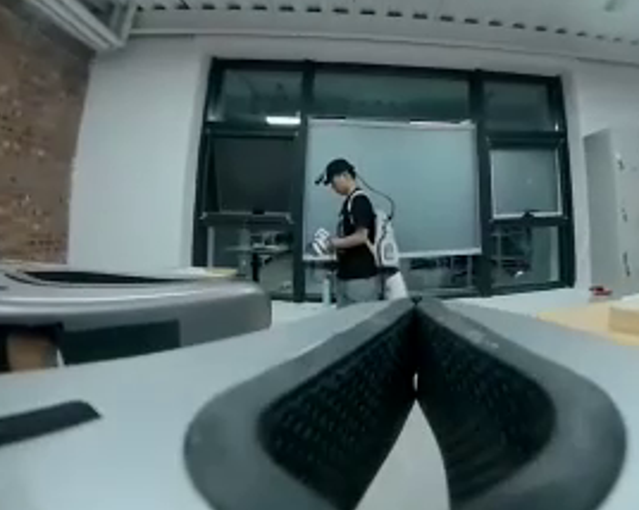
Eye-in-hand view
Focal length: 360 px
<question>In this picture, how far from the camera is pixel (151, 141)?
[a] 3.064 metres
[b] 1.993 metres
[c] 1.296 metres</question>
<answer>a</answer>
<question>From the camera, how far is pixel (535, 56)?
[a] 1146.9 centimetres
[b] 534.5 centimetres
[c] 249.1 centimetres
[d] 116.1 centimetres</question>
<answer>c</answer>
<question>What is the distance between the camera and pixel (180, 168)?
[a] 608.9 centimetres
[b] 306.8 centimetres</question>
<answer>b</answer>
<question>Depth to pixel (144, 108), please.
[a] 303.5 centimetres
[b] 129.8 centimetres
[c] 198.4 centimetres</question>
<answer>a</answer>
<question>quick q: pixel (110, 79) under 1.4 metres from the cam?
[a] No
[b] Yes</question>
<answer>a</answer>
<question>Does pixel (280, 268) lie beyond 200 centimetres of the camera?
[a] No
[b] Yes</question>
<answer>b</answer>
